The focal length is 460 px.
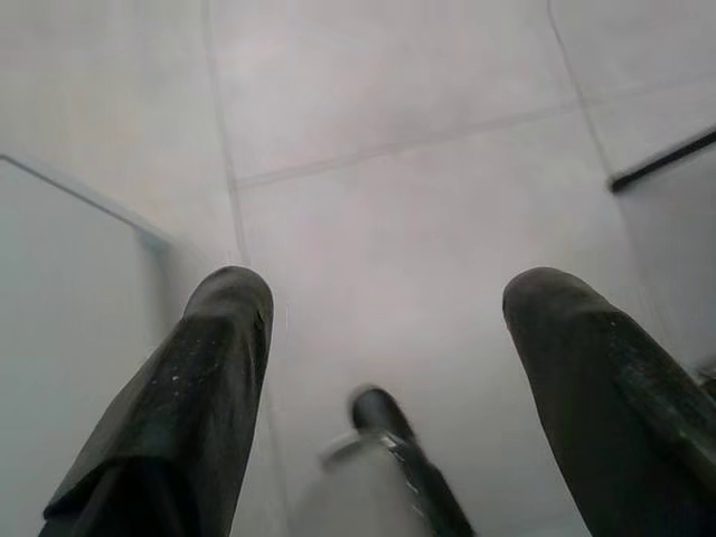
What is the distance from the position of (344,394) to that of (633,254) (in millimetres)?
473

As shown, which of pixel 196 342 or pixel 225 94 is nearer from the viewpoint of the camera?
pixel 196 342

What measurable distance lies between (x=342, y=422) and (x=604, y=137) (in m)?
0.589

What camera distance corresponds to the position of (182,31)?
78.5 centimetres

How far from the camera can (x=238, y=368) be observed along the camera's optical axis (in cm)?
7.2

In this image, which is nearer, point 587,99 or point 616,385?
point 616,385

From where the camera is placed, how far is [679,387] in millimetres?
60

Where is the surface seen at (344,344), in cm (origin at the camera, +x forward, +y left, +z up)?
(66.6, 2.7, -11.3)

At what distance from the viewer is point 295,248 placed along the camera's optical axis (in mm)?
697

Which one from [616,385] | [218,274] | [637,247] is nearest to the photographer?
[616,385]

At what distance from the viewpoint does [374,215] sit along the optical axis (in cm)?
69.8

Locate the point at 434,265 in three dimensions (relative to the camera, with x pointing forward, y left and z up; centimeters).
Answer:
(67.8, -10.7, 0.2)

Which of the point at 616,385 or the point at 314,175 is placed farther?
the point at 314,175

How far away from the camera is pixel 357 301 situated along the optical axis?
67.6 centimetres

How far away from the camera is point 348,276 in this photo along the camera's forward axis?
2.243ft

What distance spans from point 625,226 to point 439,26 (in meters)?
0.439

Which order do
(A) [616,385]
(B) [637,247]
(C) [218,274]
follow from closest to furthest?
(A) [616,385] → (C) [218,274] → (B) [637,247]

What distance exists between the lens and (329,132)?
72.7 centimetres

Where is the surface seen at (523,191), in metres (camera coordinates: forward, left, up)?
(0.694, -0.245, 0.114)

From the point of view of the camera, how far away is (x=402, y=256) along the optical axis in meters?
0.683

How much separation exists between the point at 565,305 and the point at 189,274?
690 mm

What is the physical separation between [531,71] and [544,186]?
0.198 metres

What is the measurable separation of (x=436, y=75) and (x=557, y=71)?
19.5 cm
